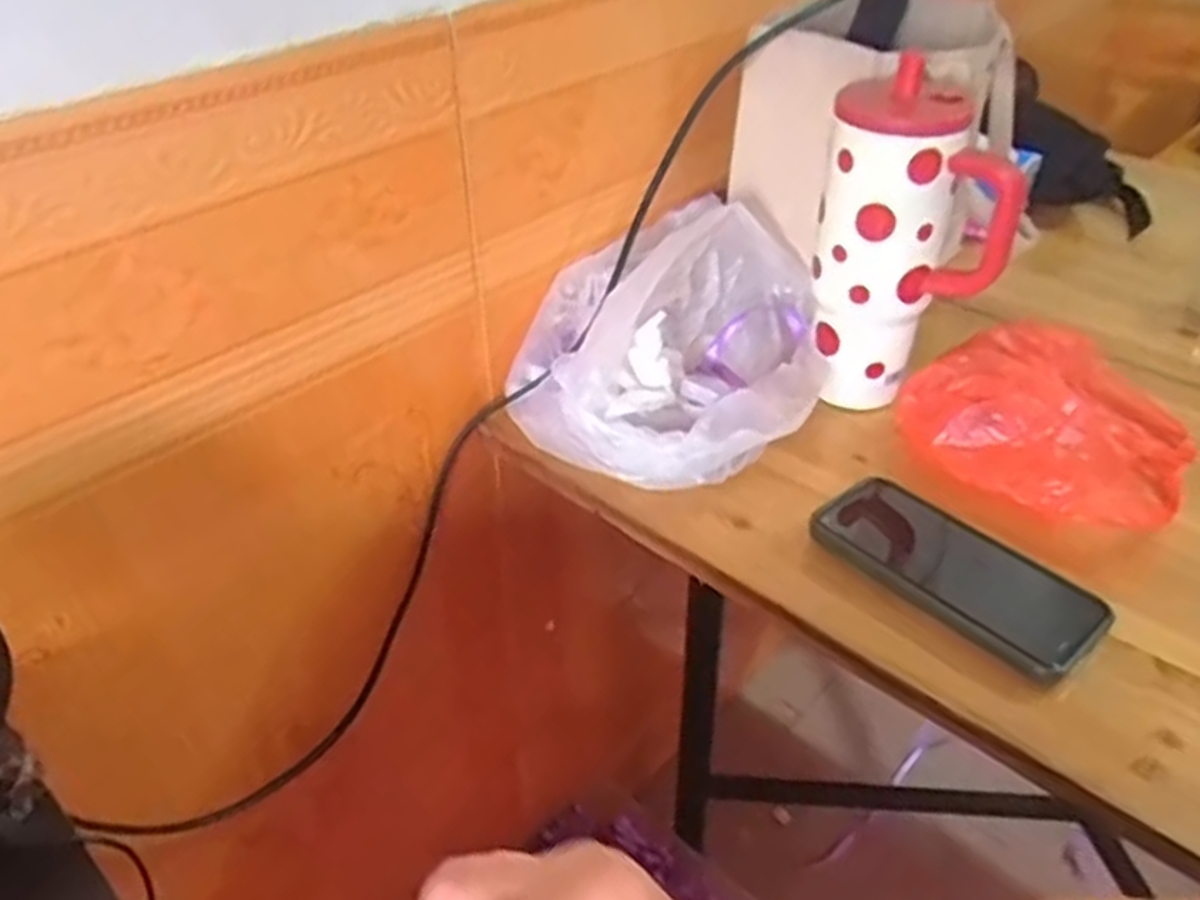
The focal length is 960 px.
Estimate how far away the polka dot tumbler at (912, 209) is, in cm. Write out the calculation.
Edge pixels: (921, 54), (870, 410)
Physical size across the line of sight: about 23.9 cm
Size in the image = sqrt((921 - 870)^2 + (410 - 54)^2) = 360 px
Depth = focal length * physical size / size in the image = 960 * 23.9 / 360 = 63.7 cm
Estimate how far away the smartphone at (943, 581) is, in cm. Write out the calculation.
Edge pixels: (834, 498), (1088, 654)
Physical size across the line of sight: about 17.5 cm
Size in the image = sqrt((1088 - 834)^2 + (654 - 498)^2) = 298 px
Depth = focal length * physical size / size in the image = 960 * 17.5 / 298 = 56.4 cm
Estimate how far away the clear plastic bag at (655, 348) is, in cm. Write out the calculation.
Edge pixels: (510, 367), (826, 367)
Physical size across the line of sight: about 22.5 cm
Size in the image = 826 - 510 = 316 px
Depth = focal length * physical size / size in the image = 960 * 22.5 / 316 = 68.4 cm
